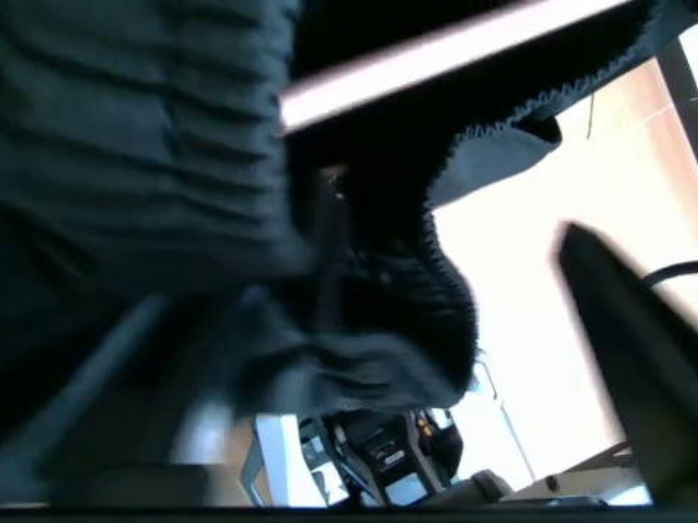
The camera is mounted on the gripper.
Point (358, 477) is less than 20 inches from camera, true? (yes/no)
No
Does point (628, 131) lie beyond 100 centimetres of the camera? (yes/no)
Yes
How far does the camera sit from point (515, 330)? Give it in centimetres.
134.6 centimetres
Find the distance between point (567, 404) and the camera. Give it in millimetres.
1365 millimetres
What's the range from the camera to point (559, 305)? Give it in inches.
53.5 inches
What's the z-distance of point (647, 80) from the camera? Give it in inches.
55.4 inches
